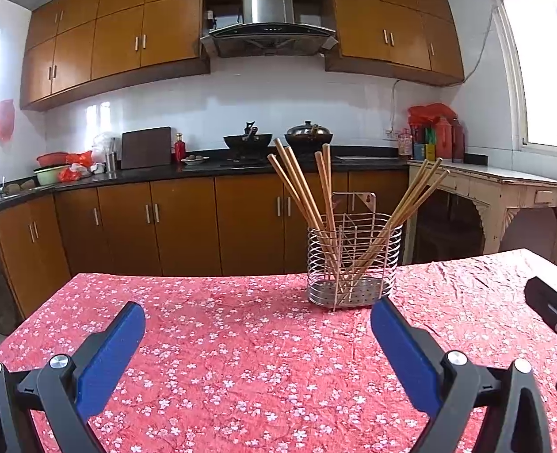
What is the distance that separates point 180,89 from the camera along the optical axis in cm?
182.5

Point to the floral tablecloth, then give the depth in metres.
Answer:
(241, 378), 0.276 metres

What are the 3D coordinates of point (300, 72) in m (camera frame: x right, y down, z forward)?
(0.191, -1.188, 1.876)

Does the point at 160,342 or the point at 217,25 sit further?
the point at 217,25

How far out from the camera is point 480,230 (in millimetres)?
1256

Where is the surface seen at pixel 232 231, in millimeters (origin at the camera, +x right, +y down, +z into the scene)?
(-264, 29, 1567)

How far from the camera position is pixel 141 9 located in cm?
126.6

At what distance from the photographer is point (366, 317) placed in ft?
1.272

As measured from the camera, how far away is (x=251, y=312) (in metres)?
0.410

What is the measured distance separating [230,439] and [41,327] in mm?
363

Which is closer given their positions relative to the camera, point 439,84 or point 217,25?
point 217,25

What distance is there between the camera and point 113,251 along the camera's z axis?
1.528 m

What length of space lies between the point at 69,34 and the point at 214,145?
158.6 centimetres

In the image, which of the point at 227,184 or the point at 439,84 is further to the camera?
the point at 439,84

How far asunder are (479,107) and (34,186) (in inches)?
144.72

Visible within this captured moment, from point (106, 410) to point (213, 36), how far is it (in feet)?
5.934

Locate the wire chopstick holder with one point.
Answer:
(354, 265)

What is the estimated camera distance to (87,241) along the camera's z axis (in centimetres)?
149.1

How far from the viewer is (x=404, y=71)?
168.5 centimetres
